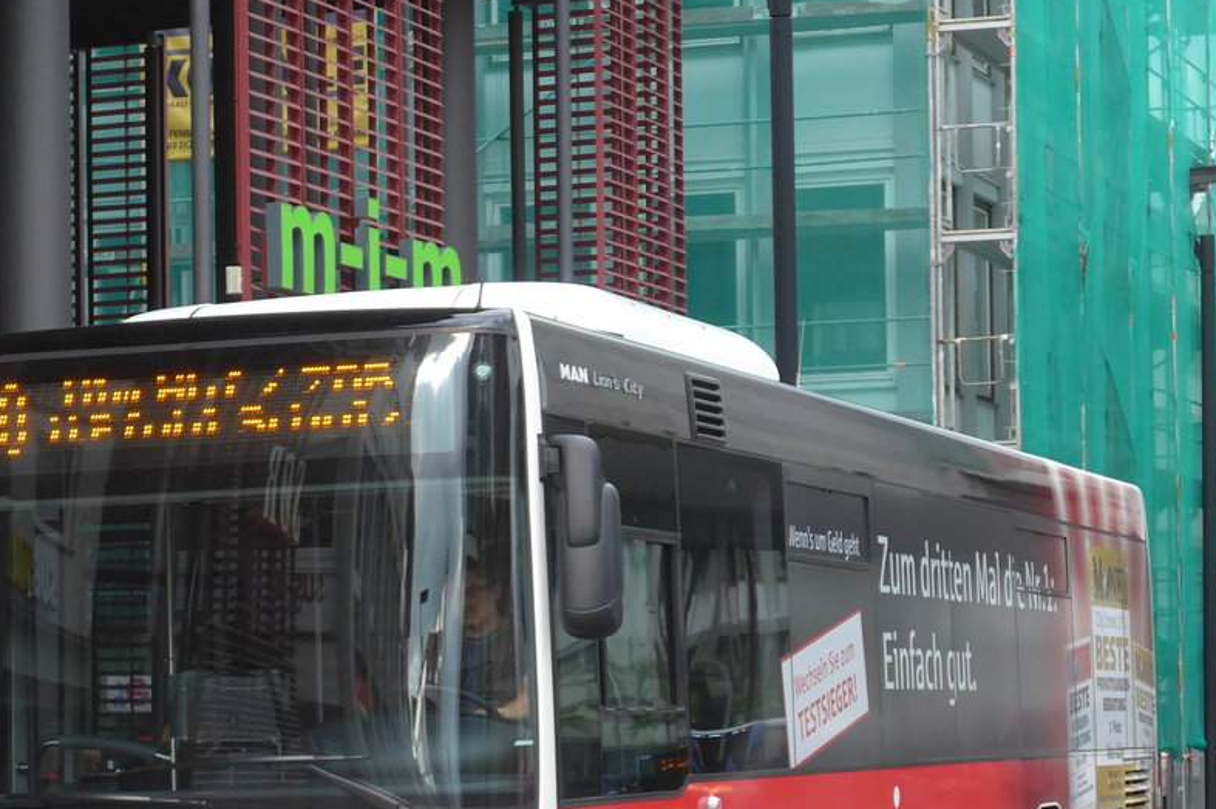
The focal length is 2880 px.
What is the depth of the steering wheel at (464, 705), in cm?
915.6
